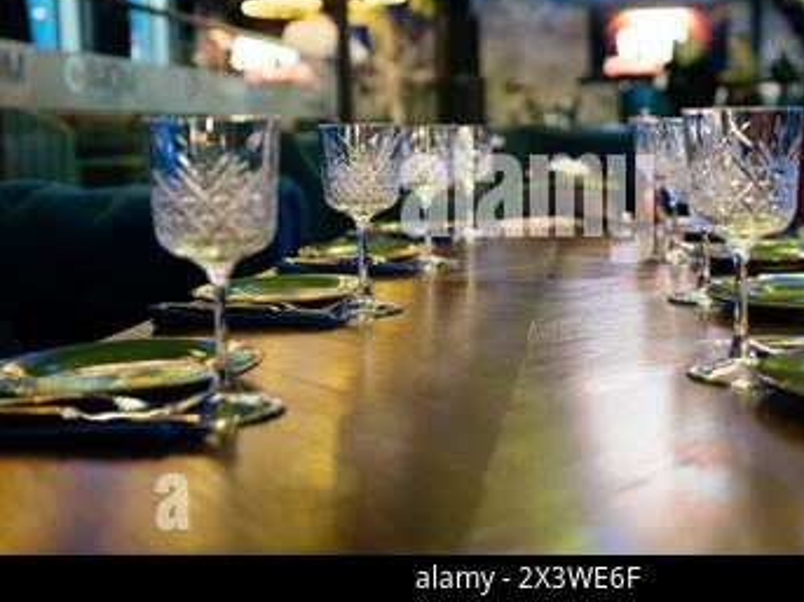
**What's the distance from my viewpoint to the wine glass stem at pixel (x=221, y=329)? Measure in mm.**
The camera is 967 mm from the wine glass stem at pixel (x=221, y=329).

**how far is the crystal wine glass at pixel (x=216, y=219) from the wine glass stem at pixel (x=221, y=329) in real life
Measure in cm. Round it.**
My estimate is 7 cm.

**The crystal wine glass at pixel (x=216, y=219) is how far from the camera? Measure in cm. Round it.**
About 98 cm from the camera.

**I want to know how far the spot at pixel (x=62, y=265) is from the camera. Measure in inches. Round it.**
56 in.

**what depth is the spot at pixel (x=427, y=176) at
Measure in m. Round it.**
The depth is 1.35 m.

